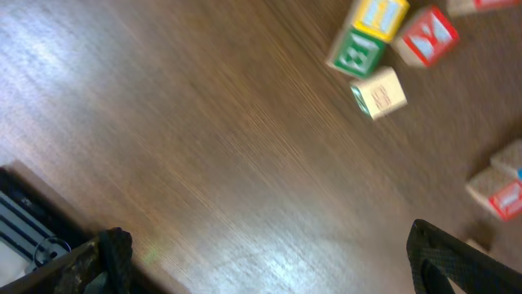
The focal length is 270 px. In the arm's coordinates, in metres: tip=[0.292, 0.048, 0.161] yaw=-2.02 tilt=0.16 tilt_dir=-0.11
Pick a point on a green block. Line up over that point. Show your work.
Green block: pixel (357, 56)
Going straight down, the gripper lands at: (270, 129)
Gap right in the image ≈ 0.068 m
Gap up in the image ≈ 0.067 m
Image right, in the arm's axes = (cos(yaw), sin(yaw)) = (cos(-2.02), sin(-2.02)) = (-0.434, -0.901)
Image up, in the arm's axes = (-sin(yaw), cos(yaw)) = (0.901, -0.434)
Move = gap right × image right + gap up × image up = 0.068 × (-0.434, -0.901) + 0.067 × (0.901, -0.434) = (0.031, -0.090) m
Target = tip + move = (0.292, 0.048) + (0.031, -0.090) = (0.323, -0.042) m
Length of the move = √(0.031² + (-0.090)²) = 0.095 m
Already lined up (within 0.02 m)? 0.095 ≥ 0.02, so no
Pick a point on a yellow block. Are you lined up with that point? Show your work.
Yellow block: pixel (381, 13)
Going straight down, the gripper lands at: (270, 129)
Gap right in the image ≈ 0.081 m
Gap up in the image ≈ 0.098 m
Image right, in the arm's axes = (cos(yaw), sin(yaw)) = (cos(-2.02), sin(-2.02)) = (-0.434, -0.901)
Image up, in the arm's axes = (-sin(yaw), cos(yaw)) = (0.901, -0.434)
Move = gap right × image right + gap up × image up = 0.081 × (-0.434, -0.901) + 0.098 × (0.901, -0.434) = (0.053, -0.116) m
Target = tip + move = (0.292, 0.048) + (0.053, -0.116) = (0.345, -0.068) m
Length of the move = √(0.053² + (-0.116)²) = 0.128 m
Lined up (within 0.02 m)? 0.128 ≥ 0.02, so no
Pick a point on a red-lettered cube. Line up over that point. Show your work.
Red-lettered cube: pixel (428, 35)
Going straight down, the gripper lands at: (270, 129)
Gap right in the image ≈ 0.119 m
Gap up in the image ≈ 0.083 m
Image right, in the arm's axes = (cos(yaw), sin(yaw)) = (cos(-2.02), sin(-2.02)) = (-0.434, -0.901)
Image up, in the arm's axes = (-sin(yaw), cos(yaw)) = (0.901, -0.434)
Move = gap right × image right + gap up × image up = 0.119 × (-0.434, -0.901) + 0.083 × (0.901, -0.434) = (0.023, -0.143) m
Target = tip + move = (0.292, 0.048) + (0.023, -0.143) = (0.315, -0.095) m
Length of the move = √(0.023² + (-0.143)²) = 0.145 m
Already lined up (within 0.02 m)? 0.145 ≥ 0.02, so no
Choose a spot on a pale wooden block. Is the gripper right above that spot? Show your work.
Pale wooden block: pixel (378, 91)
Going straight down, the gripper lands at: (270, 129)
Gap right in the image ≈ 0.087 m
Gap up in the image ≈ 0.041 m
Image right, in the arm's axes = (cos(yaw), sin(yaw)) = (cos(-2.02), sin(-2.02)) = (-0.434, -0.901)
Image up, in the arm's axes = (-sin(yaw), cos(yaw)) = (0.901, -0.434)
Move = gap right × image right + gap up × image up = 0.087 × (-0.434, -0.901) + 0.041 × (0.901, -0.434) = (-0.001, -0.096) m
Target = tip + move = (0.292, 0.048) + (-0.001, -0.096) = (0.291, -0.048) m
Length of the move = √((-0.001)² + (-0.096)²) = 0.096 m
Lined up (within 0.02 m)? 0.096 ≥ 0.02, so no
